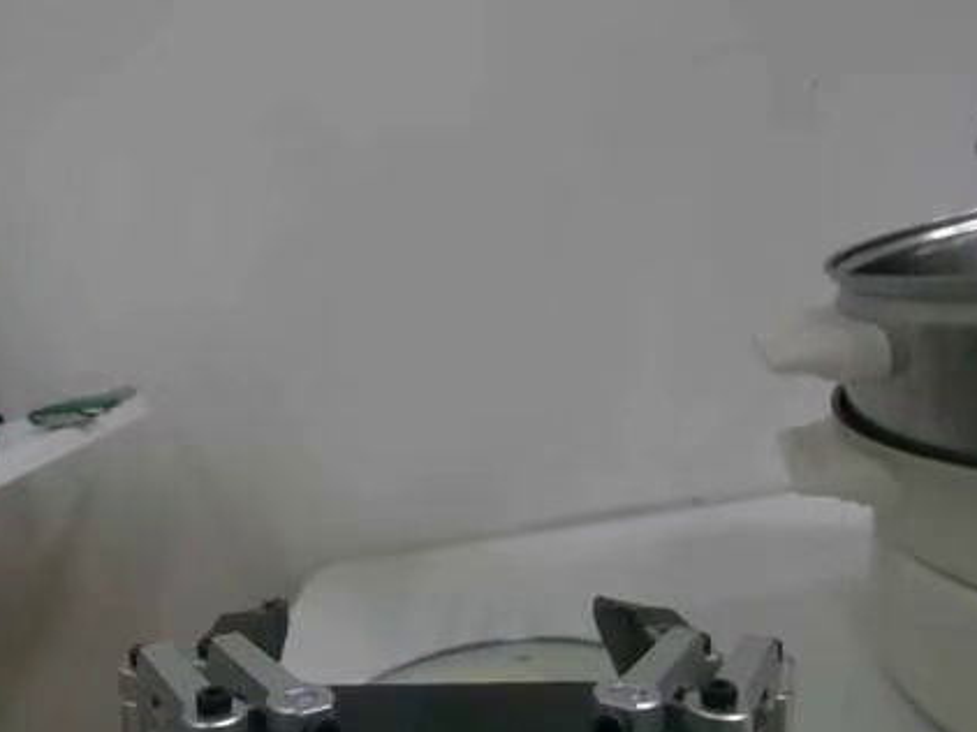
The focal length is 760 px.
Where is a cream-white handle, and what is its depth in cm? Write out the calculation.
Position in the image: (841, 471)
Edge pixels: (832, 497), (844, 436)
Span in pixels = sqrt((844 - 832)^2 + (497 - 436)^2) = 62 px
Actual span ≈ 3.1 cm
Depth = focal length * actual span / span in pixels = 760 * 3.1 / 62 = 38.0 cm
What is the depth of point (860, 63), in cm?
57.7
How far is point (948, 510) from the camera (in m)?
0.311
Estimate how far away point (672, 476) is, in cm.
68.4
